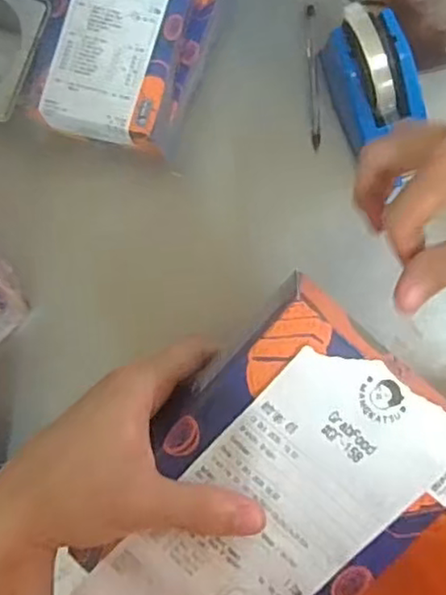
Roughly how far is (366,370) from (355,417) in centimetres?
2.1

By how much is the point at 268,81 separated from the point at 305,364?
38.9 cm

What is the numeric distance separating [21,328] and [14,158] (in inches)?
6.74

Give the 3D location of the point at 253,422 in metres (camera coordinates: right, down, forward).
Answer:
(0.013, 0.054, 0.292)

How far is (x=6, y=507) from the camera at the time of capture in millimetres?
293

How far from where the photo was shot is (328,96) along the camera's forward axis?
0.585m

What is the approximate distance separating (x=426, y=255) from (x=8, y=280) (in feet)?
1.366

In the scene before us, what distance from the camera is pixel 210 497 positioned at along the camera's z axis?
29.1 cm

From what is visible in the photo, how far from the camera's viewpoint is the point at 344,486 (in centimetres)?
29.1

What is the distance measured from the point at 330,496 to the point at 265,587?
0.183 ft

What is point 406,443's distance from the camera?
11.15 inches

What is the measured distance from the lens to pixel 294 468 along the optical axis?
0.968 ft

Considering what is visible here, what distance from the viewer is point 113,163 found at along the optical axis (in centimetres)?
62.8

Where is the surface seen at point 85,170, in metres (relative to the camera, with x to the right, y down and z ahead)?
(-0.140, -0.131, 0.629)

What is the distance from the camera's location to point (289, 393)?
0.286 metres

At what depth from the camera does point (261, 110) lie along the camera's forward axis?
0.597 metres

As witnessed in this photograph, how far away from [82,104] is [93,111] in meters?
0.011

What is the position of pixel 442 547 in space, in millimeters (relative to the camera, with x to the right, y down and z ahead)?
(134, 151, 415)
